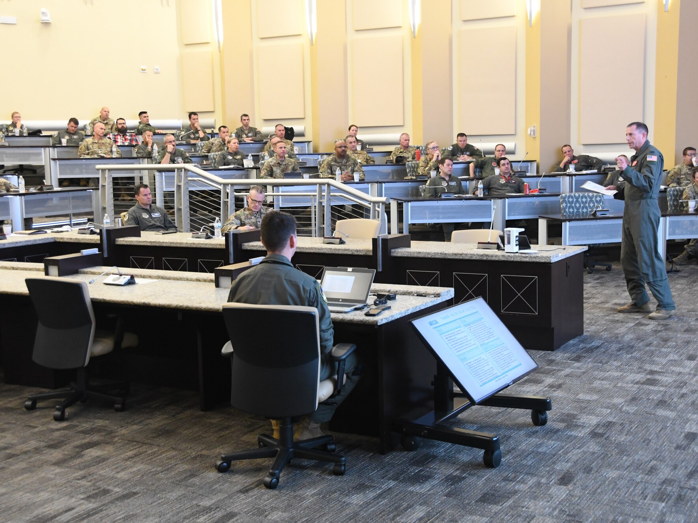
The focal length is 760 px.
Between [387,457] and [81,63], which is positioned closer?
[387,457]

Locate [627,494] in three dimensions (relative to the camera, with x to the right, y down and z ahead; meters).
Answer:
(1.14, 0.95, 3.08)

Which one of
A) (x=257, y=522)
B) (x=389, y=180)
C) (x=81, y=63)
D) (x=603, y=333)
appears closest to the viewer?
(x=257, y=522)

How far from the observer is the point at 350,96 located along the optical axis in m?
15.2

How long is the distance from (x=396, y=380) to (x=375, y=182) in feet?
23.4

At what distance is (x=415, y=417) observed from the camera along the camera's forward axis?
3.85 metres

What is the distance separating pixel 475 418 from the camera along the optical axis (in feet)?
13.4

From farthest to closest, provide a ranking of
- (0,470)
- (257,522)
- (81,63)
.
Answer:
(81,63)
(0,470)
(257,522)

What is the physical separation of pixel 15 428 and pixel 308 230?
6.17 metres

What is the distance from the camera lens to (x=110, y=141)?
1242cm

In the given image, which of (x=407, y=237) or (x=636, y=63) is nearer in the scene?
(x=407, y=237)

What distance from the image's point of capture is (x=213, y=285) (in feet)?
15.3

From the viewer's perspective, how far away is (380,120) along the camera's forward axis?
587 inches

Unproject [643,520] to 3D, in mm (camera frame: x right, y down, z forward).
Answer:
(1114, 979, 2850)

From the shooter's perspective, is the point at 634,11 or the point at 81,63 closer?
the point at 634,11

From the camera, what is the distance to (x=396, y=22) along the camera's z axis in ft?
47.5

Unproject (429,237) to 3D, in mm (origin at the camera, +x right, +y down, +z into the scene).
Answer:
(1194, -363, 11269)

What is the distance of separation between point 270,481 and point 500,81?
11.7m

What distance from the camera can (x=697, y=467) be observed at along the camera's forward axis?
3.32m

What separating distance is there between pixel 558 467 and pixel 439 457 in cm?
54

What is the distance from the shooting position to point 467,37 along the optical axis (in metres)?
13.8

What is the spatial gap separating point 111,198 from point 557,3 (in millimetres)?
8862

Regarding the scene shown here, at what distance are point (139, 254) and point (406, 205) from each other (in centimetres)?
389
